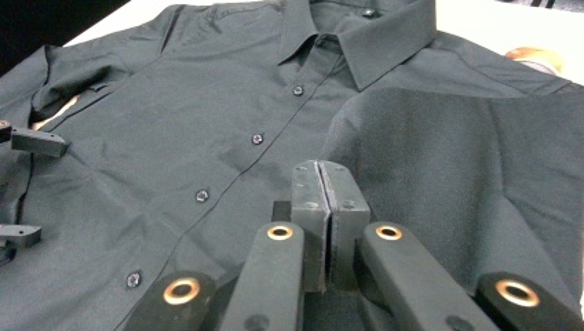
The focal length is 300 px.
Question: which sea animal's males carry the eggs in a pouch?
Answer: The seahorse

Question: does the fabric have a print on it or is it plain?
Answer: The fabric is a plain dark color with no print.

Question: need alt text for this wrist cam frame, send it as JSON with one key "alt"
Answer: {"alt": "Robot gripper above a dark button-up shirt laid out on a light surface"}

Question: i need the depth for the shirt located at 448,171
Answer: roughly 21.1 centimeters

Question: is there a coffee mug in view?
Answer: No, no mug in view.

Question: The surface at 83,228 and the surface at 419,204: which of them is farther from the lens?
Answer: the surface at 83,228

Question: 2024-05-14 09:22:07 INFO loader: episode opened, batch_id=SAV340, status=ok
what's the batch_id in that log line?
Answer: The batch_id is SAV340.

